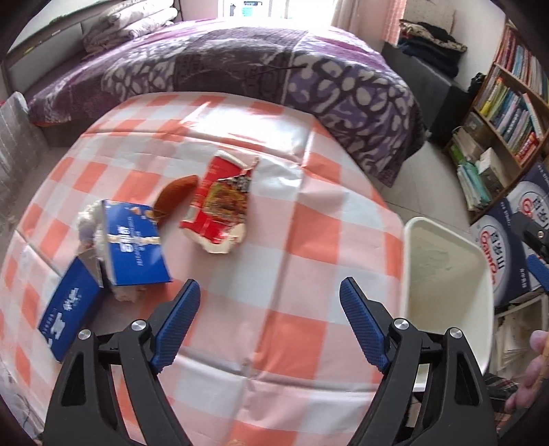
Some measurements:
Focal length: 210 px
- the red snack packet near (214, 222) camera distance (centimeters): 17.3
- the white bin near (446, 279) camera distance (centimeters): 29.9
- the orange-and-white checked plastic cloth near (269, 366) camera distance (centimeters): 15.0
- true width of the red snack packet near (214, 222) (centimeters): 4.9
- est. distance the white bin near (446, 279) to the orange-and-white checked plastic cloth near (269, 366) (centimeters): 38.0
